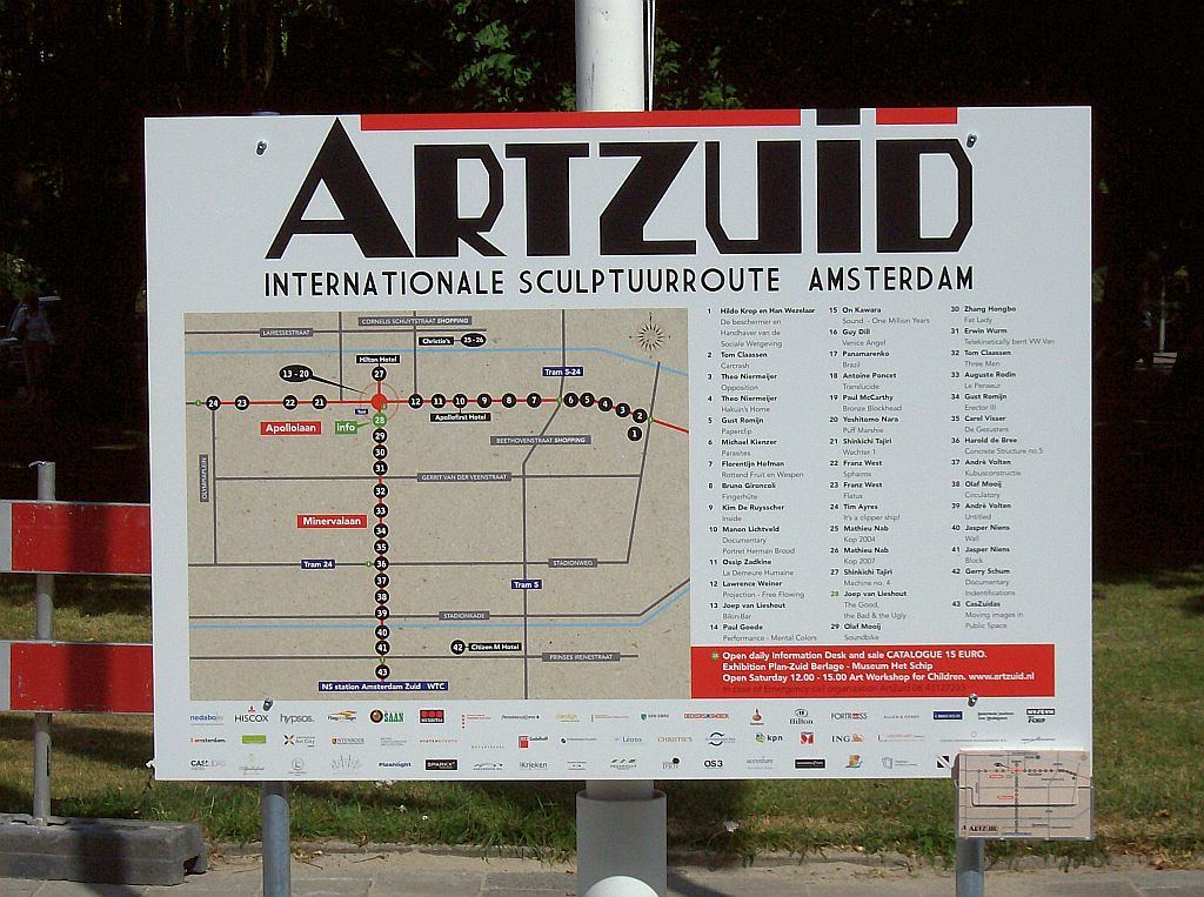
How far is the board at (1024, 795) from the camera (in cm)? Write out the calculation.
Edges: (955, 795), (1093, 795)
Physical size: about 23.5 cm
Apparent size = 1093 - 955 = 138 px
Focal length: about 3460 px
Distance from the camera = focal length * physical size / apparent size = 3460 * 23.5 / 138 = 589.2 cm
